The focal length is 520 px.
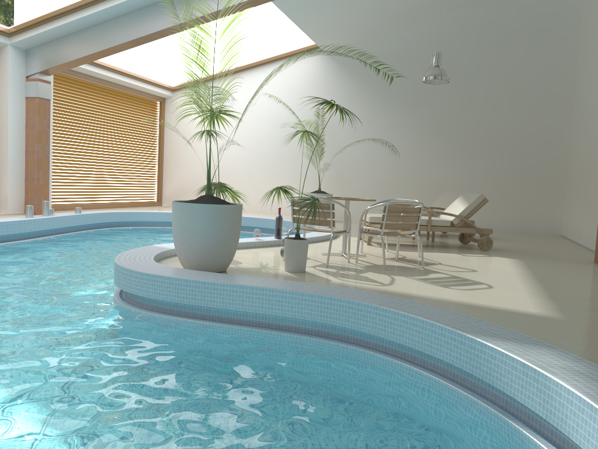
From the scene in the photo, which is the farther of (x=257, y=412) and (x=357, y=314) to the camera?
(x=357, y=314)

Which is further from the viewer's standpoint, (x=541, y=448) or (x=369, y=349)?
(x=369, y=349)

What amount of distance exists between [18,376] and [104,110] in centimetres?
1075

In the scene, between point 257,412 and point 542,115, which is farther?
point 542,115

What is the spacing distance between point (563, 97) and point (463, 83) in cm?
212

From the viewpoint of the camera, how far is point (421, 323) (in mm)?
3225

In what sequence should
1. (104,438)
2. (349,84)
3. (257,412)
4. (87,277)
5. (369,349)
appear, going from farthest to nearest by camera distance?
(349,84)
(87,277)
(369,349)
(257,412)
(104,438)

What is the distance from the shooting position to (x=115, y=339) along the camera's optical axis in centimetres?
355

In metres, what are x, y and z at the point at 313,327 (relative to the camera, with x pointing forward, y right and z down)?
(3.91, 0.11, 0.77)

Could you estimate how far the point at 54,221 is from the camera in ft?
28.9

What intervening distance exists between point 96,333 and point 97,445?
162 centimetres

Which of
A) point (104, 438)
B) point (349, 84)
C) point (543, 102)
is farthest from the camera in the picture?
point (349, 84)

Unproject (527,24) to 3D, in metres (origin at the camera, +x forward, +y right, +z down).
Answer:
(11.43, 5.03, -4.41)

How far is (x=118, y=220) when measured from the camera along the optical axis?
1071cm

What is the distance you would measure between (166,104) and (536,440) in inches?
536

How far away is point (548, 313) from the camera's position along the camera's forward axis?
154 inches

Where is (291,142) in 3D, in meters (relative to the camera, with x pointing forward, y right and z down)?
(13.31, -0.20, -2.09)

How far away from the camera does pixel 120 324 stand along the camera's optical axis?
392 cm

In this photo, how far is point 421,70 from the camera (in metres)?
12.2

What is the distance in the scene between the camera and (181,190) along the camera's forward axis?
47.3ft

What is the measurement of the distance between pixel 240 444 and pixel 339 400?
0.69m

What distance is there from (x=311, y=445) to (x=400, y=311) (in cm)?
133

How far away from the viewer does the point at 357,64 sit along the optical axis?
41.5 feet
